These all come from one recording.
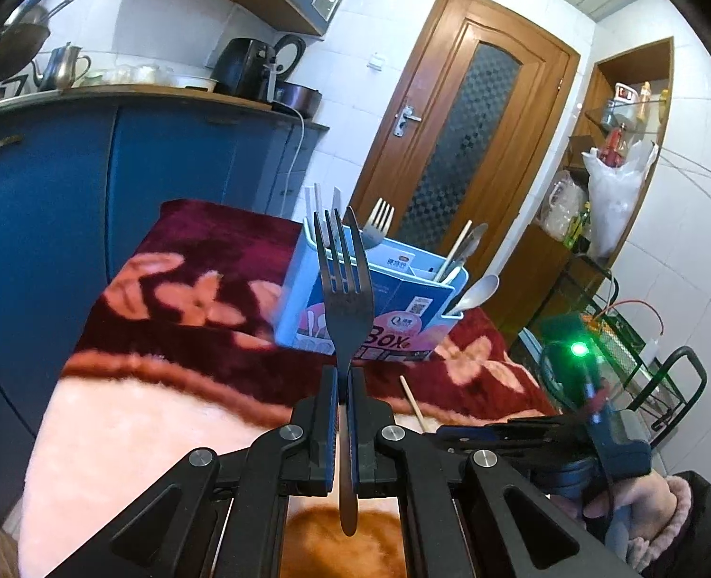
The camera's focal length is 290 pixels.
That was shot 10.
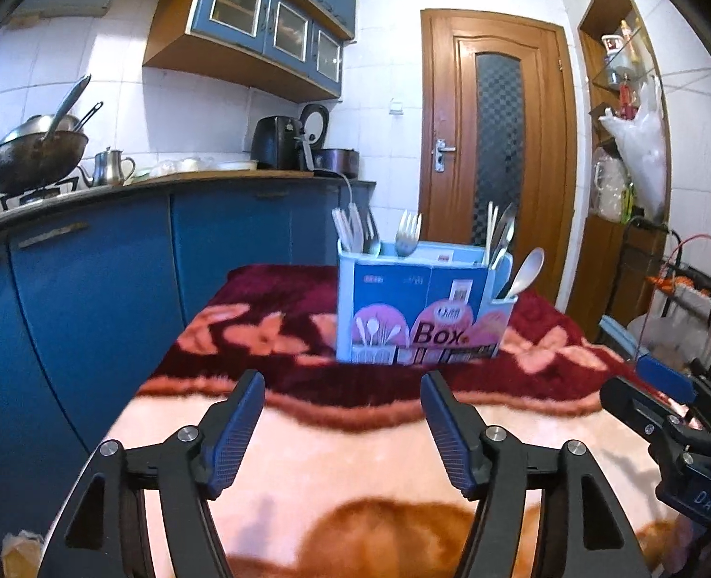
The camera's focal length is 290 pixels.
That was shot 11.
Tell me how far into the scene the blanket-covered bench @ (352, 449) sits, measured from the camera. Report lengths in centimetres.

~18.0 centimetres.

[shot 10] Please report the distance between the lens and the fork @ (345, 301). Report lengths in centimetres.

~11.3 centimetres.

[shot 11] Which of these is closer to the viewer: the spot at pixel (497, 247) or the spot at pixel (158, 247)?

The spot at pixel (497, 247).

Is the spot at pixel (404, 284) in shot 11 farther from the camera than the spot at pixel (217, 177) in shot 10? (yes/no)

No.

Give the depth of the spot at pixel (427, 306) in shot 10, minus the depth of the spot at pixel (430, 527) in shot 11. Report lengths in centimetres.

14.1 centimetres.

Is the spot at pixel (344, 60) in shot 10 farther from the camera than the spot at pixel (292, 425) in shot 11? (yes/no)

Yes.

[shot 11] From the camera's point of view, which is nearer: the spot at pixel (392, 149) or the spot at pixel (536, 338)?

The spot at pixel (536, 338).

